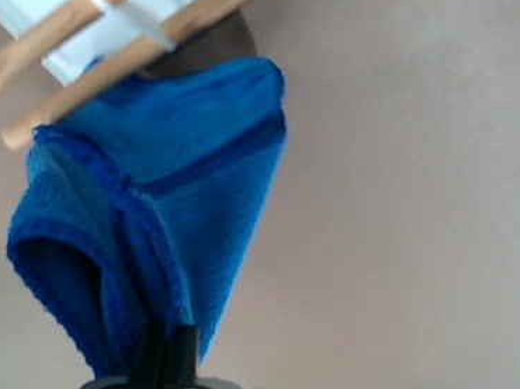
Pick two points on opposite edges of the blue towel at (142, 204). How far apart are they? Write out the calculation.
Actual size ≈ 8.2 cm
Opposite edges: (27, 166), (247, 239)
Size in the image = √((247 - 27)² + (239 - 166)²) = 232 px
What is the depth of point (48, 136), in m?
0.189
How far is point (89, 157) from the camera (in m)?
0.177
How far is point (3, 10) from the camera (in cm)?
37.4
